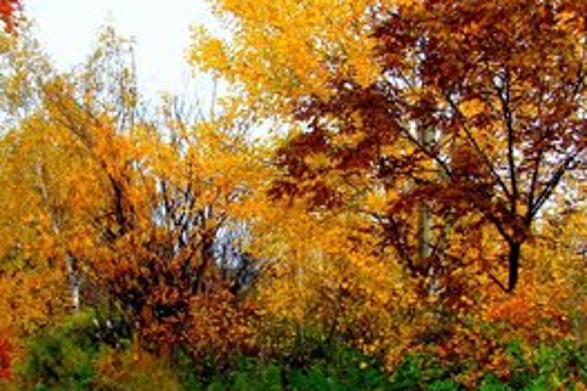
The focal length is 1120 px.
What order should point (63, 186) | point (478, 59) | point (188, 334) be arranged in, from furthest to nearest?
point (63, 186)
point (188, 334)
point (478, 59)

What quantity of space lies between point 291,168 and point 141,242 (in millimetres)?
8383

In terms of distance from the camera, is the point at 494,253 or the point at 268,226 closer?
the point at 494,253

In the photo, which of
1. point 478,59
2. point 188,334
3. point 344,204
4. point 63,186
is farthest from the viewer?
point 63,186

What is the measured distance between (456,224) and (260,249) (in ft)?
25.5

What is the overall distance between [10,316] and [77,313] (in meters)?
6.48

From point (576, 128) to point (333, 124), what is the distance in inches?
125

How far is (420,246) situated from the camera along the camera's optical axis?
605 inches

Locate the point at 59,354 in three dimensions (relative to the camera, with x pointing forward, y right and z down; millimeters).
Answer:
(26235, -5555, 3750)

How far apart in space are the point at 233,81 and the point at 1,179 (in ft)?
64.3

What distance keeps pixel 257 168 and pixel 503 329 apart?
6.02 meters

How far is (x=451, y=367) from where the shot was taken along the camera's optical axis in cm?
1254

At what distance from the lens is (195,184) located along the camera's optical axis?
21224 millimetres

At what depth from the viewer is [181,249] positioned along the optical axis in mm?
22017

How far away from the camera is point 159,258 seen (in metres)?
22.2

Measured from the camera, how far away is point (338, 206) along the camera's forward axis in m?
15.5

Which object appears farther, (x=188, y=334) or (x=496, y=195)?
(x=188, y=334)

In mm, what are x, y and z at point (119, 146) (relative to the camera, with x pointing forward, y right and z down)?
(21527, -3340, -936)

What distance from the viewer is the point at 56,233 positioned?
26.8m

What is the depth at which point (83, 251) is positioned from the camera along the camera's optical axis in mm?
22652

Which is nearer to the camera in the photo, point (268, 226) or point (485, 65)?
point (485, 65)

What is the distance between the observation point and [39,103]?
34372mm

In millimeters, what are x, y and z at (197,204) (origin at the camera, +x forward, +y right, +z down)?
(21057, -1805, 172)
